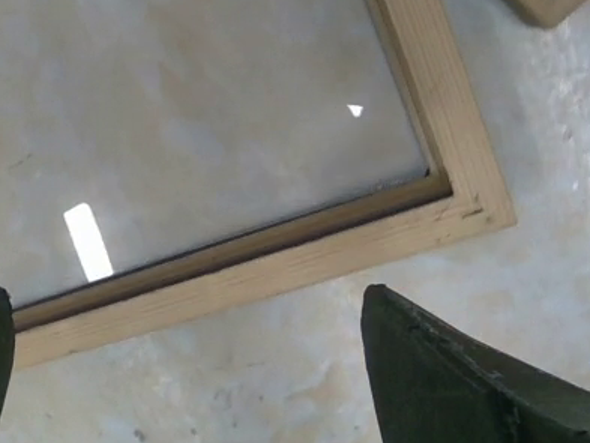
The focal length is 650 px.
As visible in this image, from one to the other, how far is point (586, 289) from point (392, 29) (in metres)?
0.108

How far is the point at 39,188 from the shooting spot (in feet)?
0.824

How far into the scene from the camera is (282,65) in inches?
8.78

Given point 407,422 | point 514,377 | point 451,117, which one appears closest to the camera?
point 514,377

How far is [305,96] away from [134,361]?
0.431 ft

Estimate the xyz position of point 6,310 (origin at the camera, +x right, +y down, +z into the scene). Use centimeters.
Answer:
(-6.1, 1.9, 13.1)

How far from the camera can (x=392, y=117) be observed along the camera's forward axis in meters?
0.224

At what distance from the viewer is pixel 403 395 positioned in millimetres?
123

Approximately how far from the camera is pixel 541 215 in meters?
0.226

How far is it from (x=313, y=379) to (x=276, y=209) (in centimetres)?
7.0

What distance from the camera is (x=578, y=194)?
22.2 cm

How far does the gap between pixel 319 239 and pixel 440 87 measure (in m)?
0.062

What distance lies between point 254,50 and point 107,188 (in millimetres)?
79

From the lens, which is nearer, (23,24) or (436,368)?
(436,368)

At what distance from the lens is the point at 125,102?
235mm

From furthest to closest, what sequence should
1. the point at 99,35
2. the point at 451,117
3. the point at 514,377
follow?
the point at 99,35, the point at 451,117, the point at 514,377

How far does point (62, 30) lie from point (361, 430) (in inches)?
7.54

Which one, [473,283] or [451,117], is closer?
[451,117]

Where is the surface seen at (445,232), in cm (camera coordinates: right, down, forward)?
(4.6, 0.3, 21.3)

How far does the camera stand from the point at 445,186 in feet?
0.712

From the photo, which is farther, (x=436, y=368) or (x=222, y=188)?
(x=222, y=188)

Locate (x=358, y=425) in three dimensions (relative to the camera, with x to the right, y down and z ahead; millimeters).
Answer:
(24, 80, 261)

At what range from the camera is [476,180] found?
0.208 m
